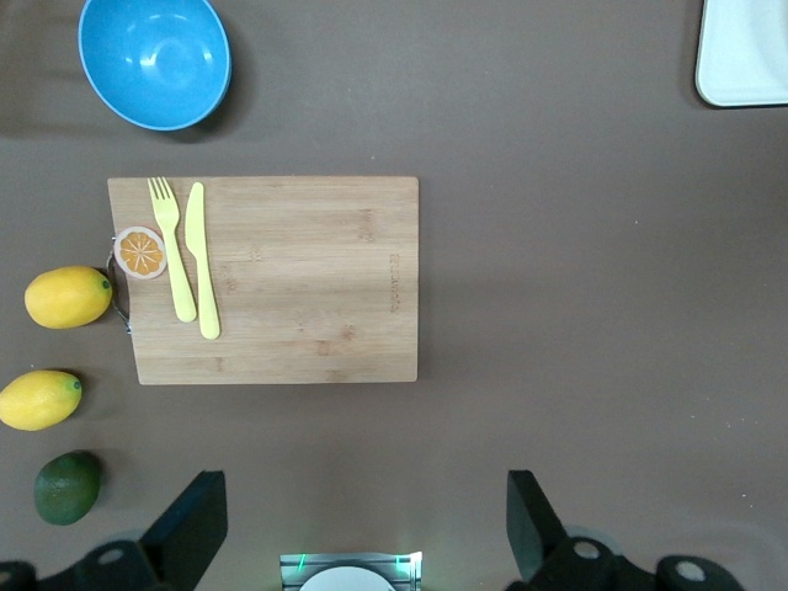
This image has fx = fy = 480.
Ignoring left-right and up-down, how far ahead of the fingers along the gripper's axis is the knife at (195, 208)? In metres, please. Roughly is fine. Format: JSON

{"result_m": 0.36}

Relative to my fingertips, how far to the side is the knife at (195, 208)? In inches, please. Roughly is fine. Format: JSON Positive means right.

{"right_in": -8}

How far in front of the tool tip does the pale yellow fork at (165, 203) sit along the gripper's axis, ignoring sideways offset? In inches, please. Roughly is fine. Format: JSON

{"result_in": 14}

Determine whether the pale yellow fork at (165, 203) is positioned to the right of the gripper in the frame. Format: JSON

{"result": false}

